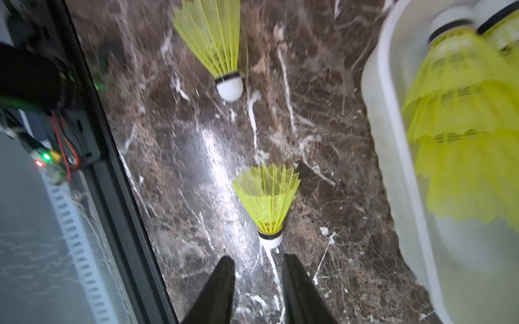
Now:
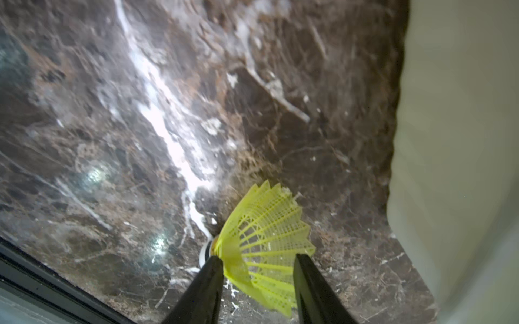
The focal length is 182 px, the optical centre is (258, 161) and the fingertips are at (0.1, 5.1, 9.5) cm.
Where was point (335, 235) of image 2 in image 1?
[367, 274]
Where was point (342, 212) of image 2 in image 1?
[369, 252]
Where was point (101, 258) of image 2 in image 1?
[198, 275]
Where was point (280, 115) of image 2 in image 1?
[319, 181]
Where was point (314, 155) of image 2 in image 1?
[341, 205]
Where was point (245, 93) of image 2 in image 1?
[301, 171]
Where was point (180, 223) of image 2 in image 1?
[255, 250]
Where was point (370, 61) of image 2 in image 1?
[362, 157]
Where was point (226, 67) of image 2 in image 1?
[293, 160]
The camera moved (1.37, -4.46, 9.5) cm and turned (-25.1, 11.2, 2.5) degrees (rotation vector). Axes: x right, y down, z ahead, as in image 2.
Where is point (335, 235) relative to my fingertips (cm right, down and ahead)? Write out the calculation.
Match in image 1: (367, 274)
Lens distortion: small
Corrected for the turn = (367, 274) rotated by (25.1, -11.2, -2.5) degrees = (314, 175)
Disparity in y = 175 − 235 = -60 px
Pixels from centre = 175 − 161 = 14 px
Depth = (focal length × move down − pixels from centre × move ahead) / disparity = (182 × (-4.46) − 14 × 9.5) / (-60) = (-811.72 − 133) / (-60) = -944.72 / (-60) = 15.7 cm
Right of the camera ≈ 6.7 cm
Down from the camera ≈ 6.0 cm
Offset = (right, down, depth) − fingertips = (6.7, 6.0, 15.7) − (0.1, 5.1, 9.5) = (6.6, 0.9, 6.2) cm
Between the fingers? no
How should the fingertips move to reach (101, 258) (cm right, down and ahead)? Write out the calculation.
Match in image 1: (198, 275)
Lens distortion: small
Corrected for the turn = (198, 275) rotated by (25.1, -11.2, -2.5) degrees = (171, 190)
Disparity in x = 171 − 101 = 70 px
Pixels from centre = 171 − 258 = -87 px
Depth = (focal length × move right − pixels from centre × move ahead) / disparity = (182 × 1.37 − (-87) × 9.5) / 70 = (249.34 − (-826.5)) / 70 = 1075.84 / 70 = 15.4 cm
Right of the camera ≈ -13.4 cm
Down from the camera ≈ 7.7 cm
Offset = (right, down, depth) − fingertips = (-13.4, 7.7, 15.4) − (0.1, 5.1, 9.5) = (-13.5, 2.6, 5.9) cm
Between the fingers? no
